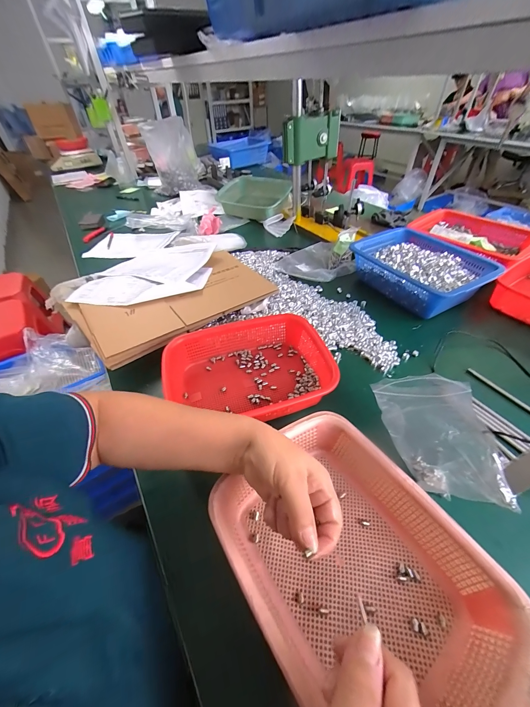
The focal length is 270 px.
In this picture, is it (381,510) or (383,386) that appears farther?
(383,386)

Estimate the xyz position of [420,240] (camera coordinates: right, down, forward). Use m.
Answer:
(0.450, -0.326, 0.787)

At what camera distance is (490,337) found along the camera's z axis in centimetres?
59.3

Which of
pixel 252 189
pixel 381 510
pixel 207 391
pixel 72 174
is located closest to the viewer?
pixel 381 510

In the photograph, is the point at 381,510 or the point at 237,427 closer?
the point at 237,427

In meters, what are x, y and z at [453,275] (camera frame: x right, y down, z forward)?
(0.461, -0.192, 0.664)

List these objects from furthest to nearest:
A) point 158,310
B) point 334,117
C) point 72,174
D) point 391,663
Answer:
point 72,174 > point 334,117 > point 158,310 > point 391,663

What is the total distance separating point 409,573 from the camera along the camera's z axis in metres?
0.324

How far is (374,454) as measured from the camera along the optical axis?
0.358 metres

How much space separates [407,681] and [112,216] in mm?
1515

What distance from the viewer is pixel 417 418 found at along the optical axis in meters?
0.382

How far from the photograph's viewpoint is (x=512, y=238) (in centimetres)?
80.1

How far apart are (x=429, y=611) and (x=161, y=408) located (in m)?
0.376

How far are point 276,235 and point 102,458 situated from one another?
0.955m

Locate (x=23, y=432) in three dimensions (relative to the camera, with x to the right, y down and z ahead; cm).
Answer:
(-21.1, 6.9, 23.7)

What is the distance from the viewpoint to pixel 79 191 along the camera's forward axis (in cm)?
164.6

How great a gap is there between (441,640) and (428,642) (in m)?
0.013

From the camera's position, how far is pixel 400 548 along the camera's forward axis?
0.341m

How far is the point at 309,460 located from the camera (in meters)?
0.275

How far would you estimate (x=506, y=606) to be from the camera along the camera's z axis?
10.27 inches

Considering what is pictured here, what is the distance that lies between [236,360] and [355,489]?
0.315 m

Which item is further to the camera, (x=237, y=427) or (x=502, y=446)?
(x=502, y=446)

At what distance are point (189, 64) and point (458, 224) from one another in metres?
0.907
